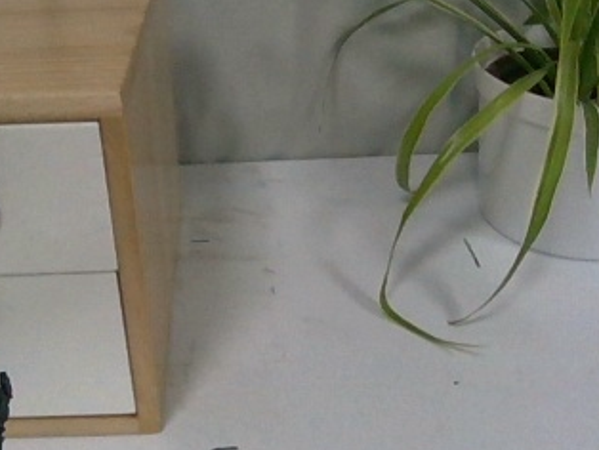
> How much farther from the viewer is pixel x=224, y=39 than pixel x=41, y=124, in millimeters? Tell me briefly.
The range offset of pixel x=224, y=39 beyond pixel x=41, y=124 is 330 mm.
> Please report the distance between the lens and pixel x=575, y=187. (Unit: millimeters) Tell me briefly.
From the lens, pixel x=575, y=187 is about 561 mm away.
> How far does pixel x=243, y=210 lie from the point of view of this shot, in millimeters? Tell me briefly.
Relative to the camera, pixel x=243, y=210 sits at a depth of 663 mm.
